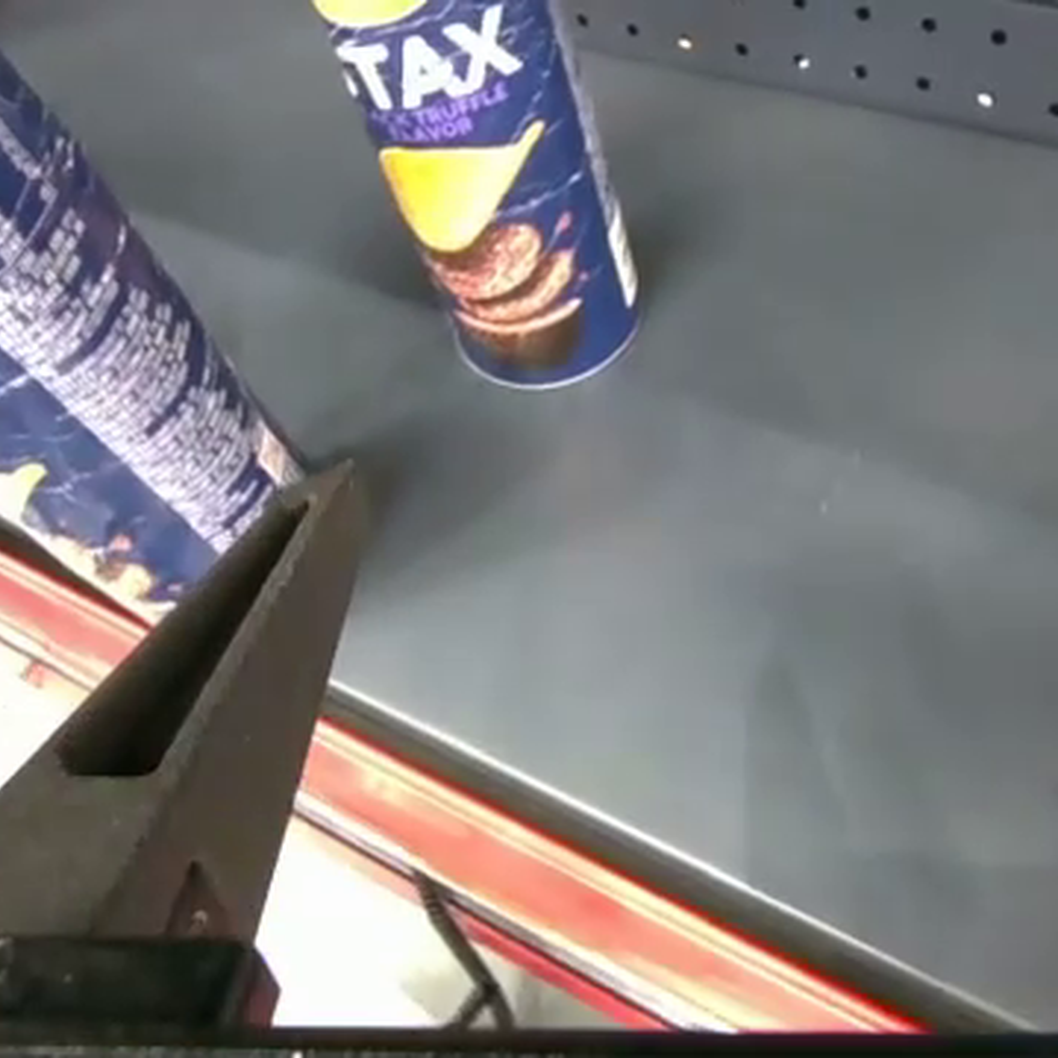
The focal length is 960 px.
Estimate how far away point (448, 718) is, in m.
0.264
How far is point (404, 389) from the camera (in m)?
0.333
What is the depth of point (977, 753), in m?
0.243
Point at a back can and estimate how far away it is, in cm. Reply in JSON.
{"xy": [456, 63], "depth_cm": 21.9}
